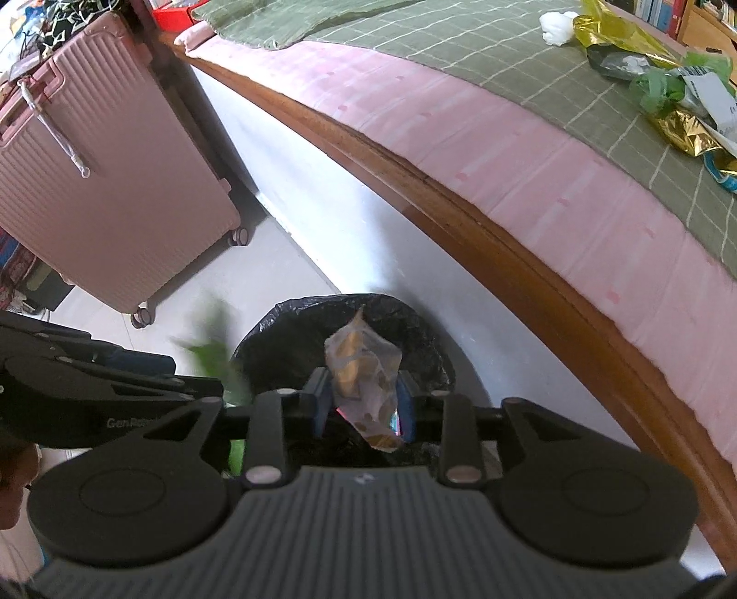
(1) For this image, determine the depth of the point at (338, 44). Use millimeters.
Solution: approx. 226 millimeters
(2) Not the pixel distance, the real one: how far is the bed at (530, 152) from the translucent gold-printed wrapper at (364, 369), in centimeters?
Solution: approx. 13.5 centimeters
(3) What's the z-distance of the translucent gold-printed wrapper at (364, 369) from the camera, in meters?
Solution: approx. 0.138 meters
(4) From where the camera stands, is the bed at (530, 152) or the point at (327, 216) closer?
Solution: the bed at (530, 152)
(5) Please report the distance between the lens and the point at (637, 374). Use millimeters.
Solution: approx. 107 millimeters
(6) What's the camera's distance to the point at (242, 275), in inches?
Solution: approx. 36.7 inches
